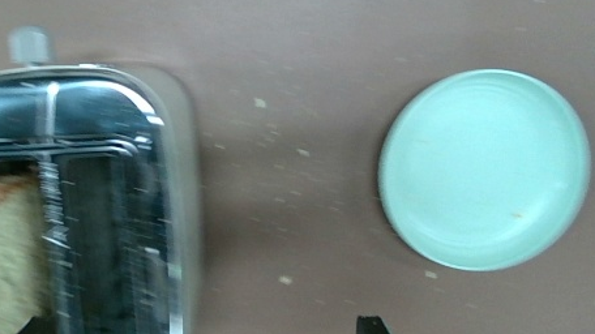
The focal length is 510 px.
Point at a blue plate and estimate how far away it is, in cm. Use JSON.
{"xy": [484, 170], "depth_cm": 50.1}
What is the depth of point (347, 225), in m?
0.513
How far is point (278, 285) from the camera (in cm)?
52.1
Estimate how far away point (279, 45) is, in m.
0.487
